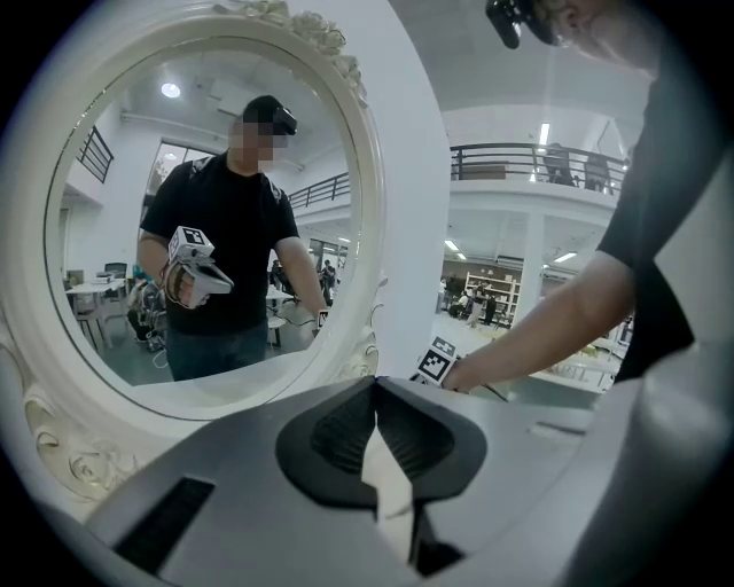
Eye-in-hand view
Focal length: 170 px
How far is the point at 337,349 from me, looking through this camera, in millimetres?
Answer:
327 mm
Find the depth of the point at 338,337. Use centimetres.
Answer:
33.4 cm
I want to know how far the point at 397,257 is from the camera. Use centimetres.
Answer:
45.8 cm
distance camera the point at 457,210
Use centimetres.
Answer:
267.4 cm
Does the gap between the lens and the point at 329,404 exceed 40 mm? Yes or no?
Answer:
yes
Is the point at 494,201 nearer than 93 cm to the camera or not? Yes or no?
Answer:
no
